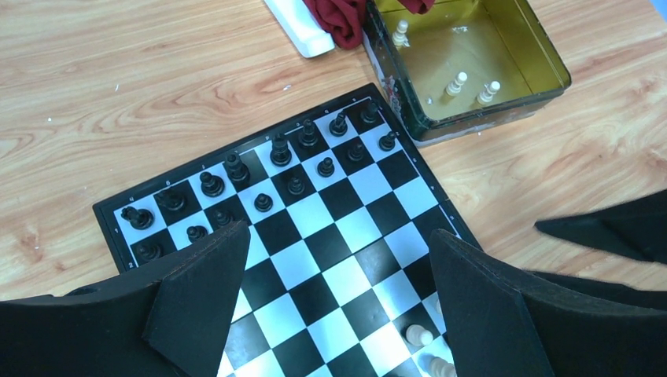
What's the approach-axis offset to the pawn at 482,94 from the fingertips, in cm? 23.9 centimetres
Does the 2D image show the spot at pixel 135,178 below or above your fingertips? above
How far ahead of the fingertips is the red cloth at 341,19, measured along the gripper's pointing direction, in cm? 26.9 centimetres
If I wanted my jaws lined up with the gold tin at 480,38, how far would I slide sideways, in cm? right: 16.3 centimetres
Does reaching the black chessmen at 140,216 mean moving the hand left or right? left
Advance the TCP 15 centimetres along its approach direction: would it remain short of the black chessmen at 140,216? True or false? false
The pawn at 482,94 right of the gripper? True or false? true
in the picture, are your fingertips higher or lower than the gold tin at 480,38 lower
